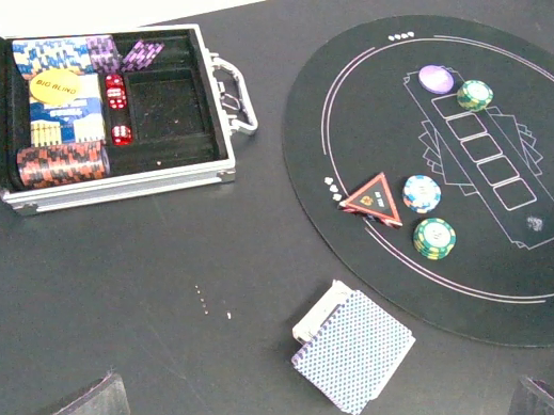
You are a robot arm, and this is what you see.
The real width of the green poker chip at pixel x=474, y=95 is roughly 1.5 inches.
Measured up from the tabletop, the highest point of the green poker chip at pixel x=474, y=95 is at 0.8 inches.
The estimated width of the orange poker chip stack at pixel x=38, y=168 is 1.4 inches.
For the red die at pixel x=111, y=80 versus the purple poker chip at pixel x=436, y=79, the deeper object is the purple poker chip.
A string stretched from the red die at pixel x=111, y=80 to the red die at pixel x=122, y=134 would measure 3.0 inches.
